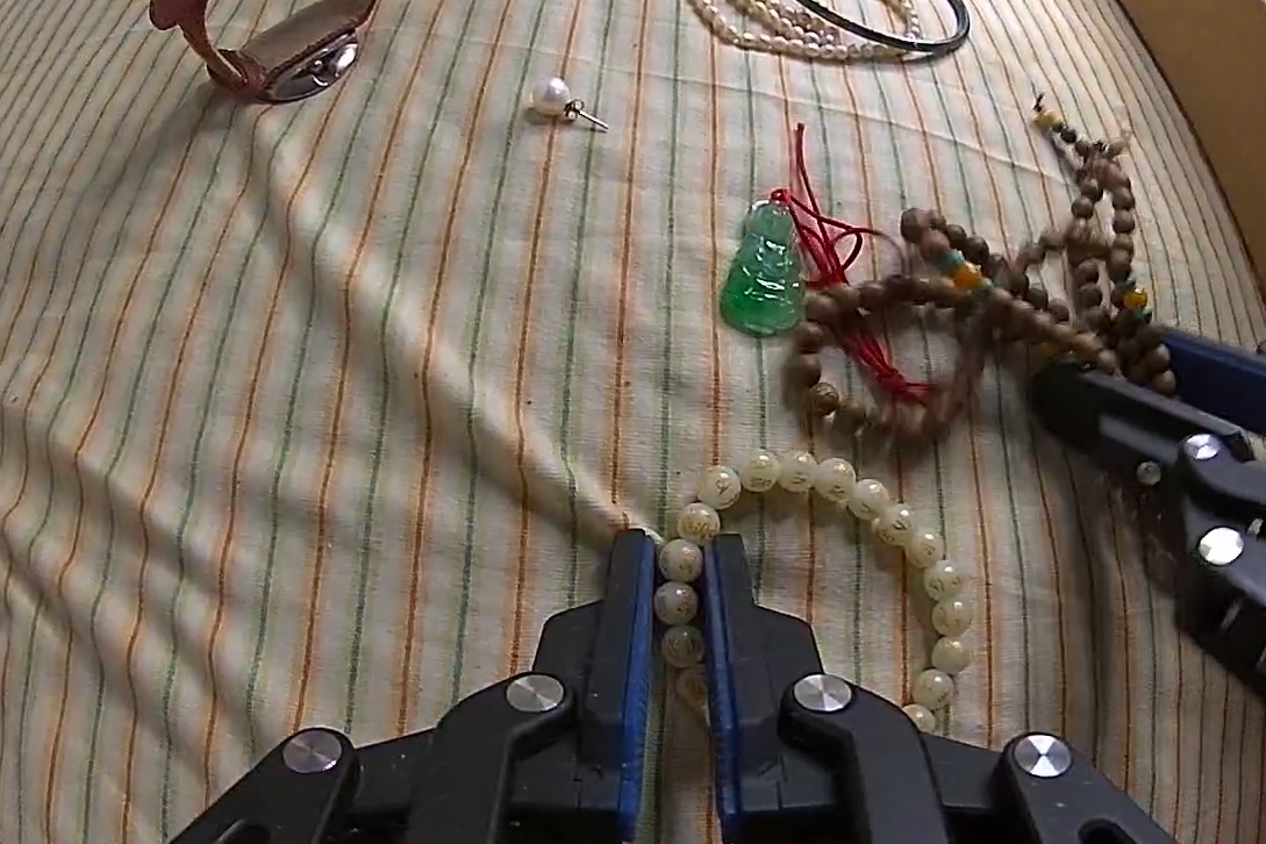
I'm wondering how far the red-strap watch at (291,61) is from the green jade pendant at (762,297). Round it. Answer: Approx. 13 cm.
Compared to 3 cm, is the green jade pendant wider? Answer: No.
